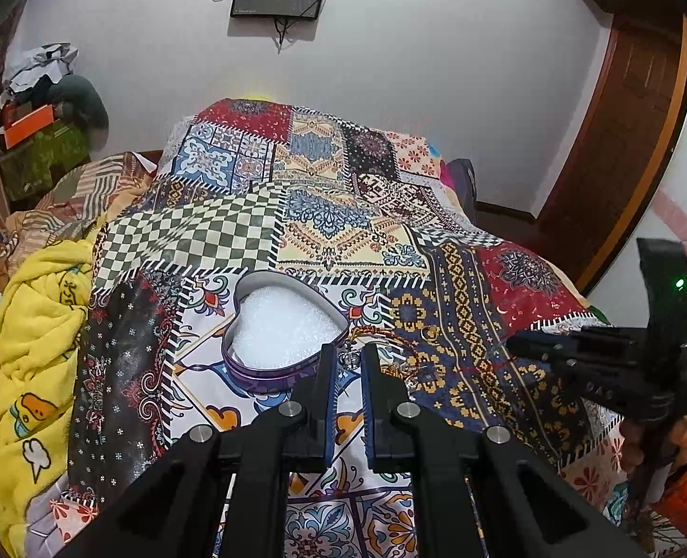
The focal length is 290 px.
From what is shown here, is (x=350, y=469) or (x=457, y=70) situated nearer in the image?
(x=350, y=469)

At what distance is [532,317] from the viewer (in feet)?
0.951

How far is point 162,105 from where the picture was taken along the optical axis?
1.073m

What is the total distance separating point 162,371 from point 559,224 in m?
2.330

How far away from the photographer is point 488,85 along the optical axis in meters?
1.247

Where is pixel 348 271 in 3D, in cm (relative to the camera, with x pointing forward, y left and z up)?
(30.4, -0.5, 0.8)

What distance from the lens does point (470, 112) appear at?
1.378m

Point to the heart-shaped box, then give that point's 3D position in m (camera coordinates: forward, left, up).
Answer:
(274, 334), at (0.221, 0.054, -0.043)

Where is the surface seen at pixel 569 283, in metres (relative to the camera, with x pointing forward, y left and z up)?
(0.367, -0.365, -0.007)

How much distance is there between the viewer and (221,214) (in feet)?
1.017

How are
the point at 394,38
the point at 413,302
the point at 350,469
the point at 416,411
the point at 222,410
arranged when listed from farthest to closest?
the point at 394,38, the point at 413,302, the point at 222,410, the point at 350,469, the point at 416,411

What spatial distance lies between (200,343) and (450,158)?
5.802 feet

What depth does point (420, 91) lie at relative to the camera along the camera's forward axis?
50.08 inches

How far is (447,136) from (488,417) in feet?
5.479

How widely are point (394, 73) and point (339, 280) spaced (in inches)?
55.03

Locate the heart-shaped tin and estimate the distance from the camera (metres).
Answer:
[256,372], 0.185 metres

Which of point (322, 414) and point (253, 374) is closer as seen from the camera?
point (322, 414)

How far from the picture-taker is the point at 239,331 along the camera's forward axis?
216 mm

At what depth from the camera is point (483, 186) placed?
1.778m

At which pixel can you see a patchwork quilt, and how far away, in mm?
(236, 231), 301 mm
